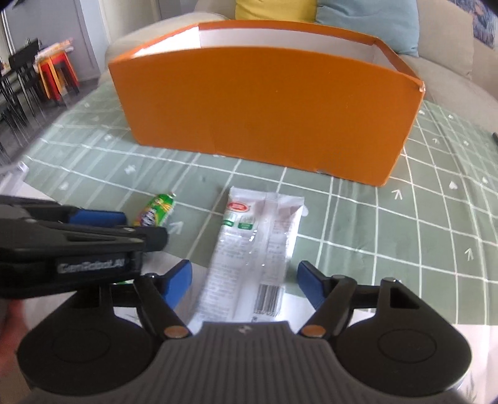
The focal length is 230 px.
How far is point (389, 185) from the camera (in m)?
0.207
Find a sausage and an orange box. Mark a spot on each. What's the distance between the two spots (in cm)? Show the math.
Sausage: pixel (157, 210), depth ~ 18.0 cm
Orange box: pixel (268, 106), depth ~ 17.8 cm
Gap across the image ~ 12.4 cm
Depth gap = 18.0 - 17.8 = 0.2 cm
Straight-line distance = sqrt(gap across the image**2 + depth gap**2) = sqrt(12.4**2 + 0.2**2) = 12.4 cm
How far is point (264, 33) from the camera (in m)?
0.287
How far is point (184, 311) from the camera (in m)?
0.148
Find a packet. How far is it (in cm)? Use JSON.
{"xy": [258, 249], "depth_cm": 16.7}
